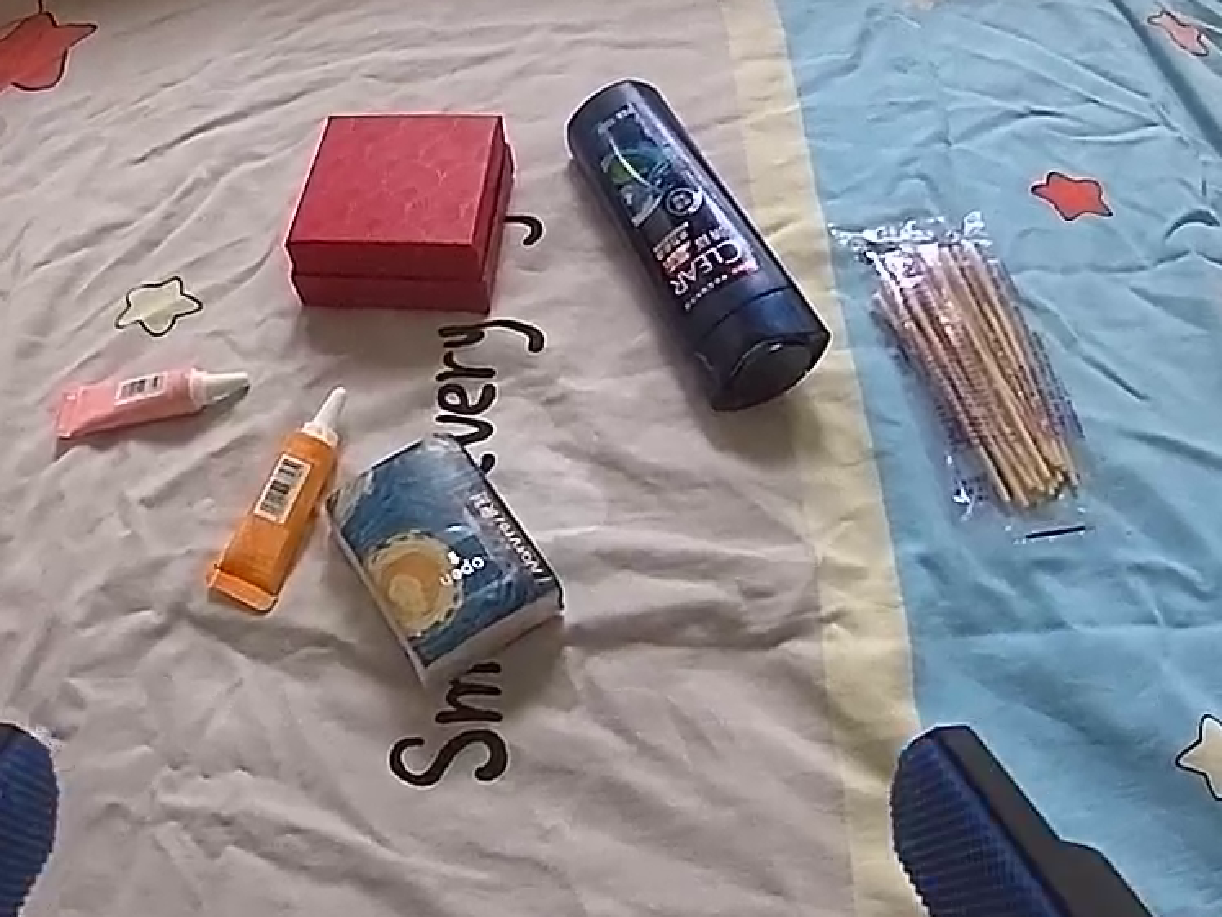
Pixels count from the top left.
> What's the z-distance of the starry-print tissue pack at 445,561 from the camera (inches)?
The distance from the camera to the starry-print tissue pack at 445,561 is 11.1 inches.
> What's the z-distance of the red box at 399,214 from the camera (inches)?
The distance from the camera to the red box at 399,214 is 13.2 inches.
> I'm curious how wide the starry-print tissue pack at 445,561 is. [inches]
The real width of the starry-print tissue pack at 445,561 is roughly 1.8 inches.
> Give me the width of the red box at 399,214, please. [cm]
From the image, the width of the red box at 399,214 is estimated at 7.2 centimetres.
